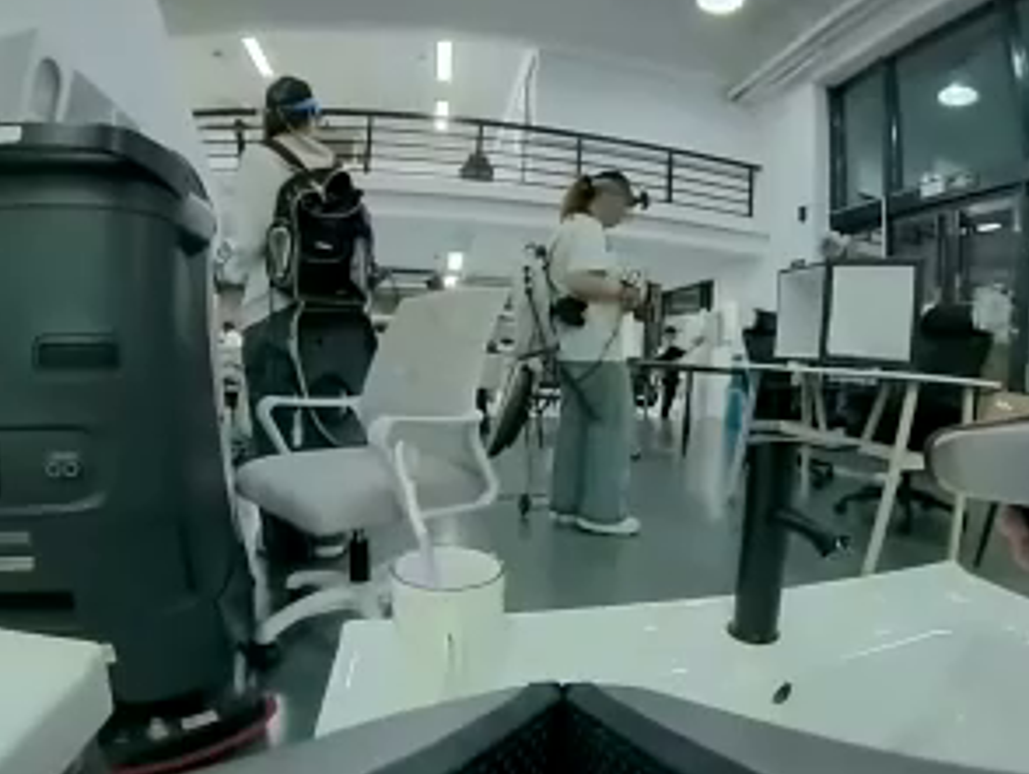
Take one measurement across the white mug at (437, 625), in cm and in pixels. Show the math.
Real span ≈ 6.9 cm
Endpoints: (393, 625), (502, 625)
Span in the image = 502 - 393 = 109 px
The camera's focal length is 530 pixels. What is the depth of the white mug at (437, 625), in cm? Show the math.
Distance = focal length · real span / span in the image = 530 · 6.9 / 109 = 33.6 cm
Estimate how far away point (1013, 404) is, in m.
3.43
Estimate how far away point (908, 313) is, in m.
1.86
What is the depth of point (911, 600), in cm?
49.0
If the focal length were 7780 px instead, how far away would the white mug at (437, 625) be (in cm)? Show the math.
Distance = focal length · real span / span in the image = 7780 · 6.9 / 109 = 492.5 cm
